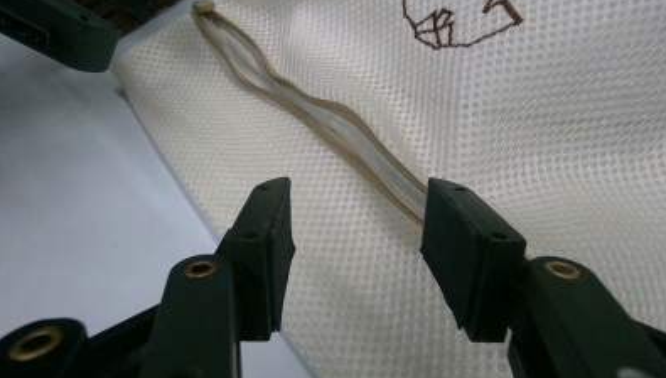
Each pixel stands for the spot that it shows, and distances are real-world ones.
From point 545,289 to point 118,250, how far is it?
0.176m

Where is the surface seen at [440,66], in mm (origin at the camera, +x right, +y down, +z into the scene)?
(50, -57, 171)

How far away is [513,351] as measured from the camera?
0.070 m

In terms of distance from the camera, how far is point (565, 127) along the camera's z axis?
0.163 meters

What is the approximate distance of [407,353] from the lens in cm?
12.9

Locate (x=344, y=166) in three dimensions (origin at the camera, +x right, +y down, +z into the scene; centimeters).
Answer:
(0.6, -1.1, 17.8)

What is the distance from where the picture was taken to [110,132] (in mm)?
213

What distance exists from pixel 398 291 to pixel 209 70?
17.3 cm

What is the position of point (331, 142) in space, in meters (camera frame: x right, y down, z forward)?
(-0.001, -0.023, 0.186)

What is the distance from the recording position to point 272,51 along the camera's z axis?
0.720 ft

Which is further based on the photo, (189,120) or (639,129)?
(189,120)

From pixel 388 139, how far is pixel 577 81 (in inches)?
3.24

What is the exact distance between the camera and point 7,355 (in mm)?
52

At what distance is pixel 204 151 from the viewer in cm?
19.4

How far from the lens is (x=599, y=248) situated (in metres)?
0.141

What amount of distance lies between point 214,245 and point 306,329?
5.9 cm

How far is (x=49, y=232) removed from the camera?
0.180 meters

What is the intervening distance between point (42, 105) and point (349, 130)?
0.201 m

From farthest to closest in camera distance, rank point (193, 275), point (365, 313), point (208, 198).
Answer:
point (208, 198), point (365, 313), point (193, 275)

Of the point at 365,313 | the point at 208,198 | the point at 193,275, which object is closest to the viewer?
the point at 193,275

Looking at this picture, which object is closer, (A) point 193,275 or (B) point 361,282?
(A) point 193,275

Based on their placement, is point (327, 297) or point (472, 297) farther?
point (327, 297)

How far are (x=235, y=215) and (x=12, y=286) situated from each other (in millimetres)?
109
